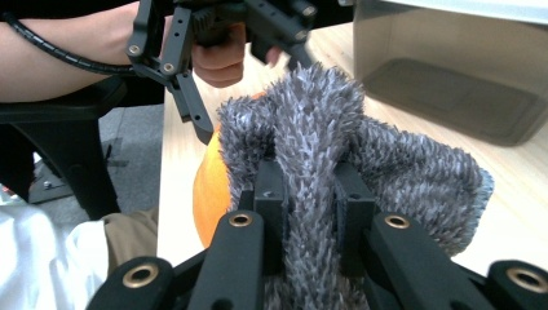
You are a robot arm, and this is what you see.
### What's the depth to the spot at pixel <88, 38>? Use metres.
0.283

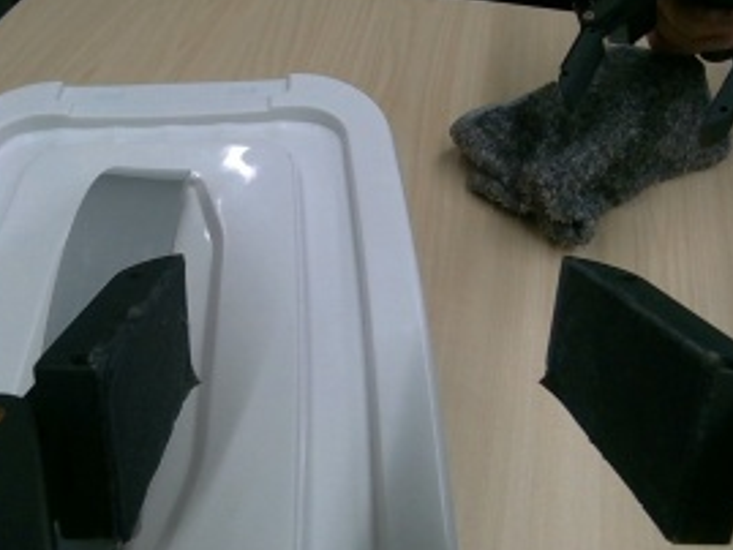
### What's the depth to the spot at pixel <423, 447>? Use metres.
0.151

